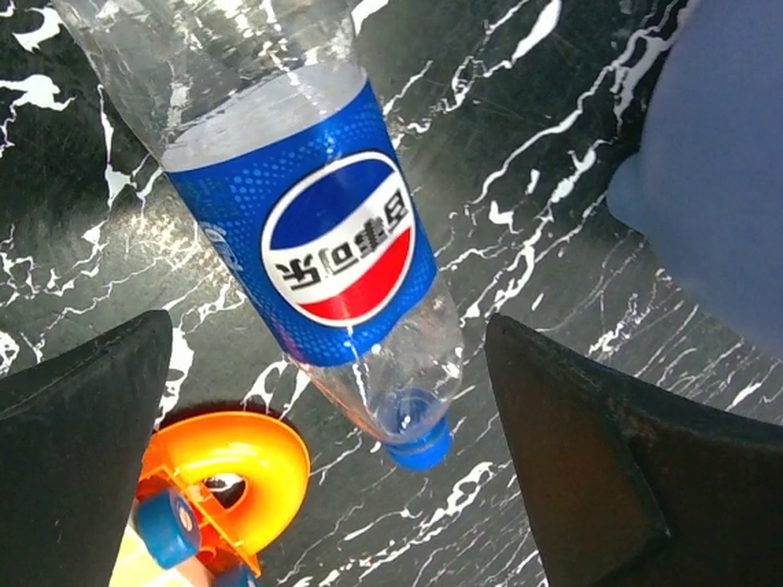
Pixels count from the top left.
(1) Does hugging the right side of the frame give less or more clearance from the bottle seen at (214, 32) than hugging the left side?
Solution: More
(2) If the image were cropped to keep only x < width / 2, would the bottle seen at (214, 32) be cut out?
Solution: No
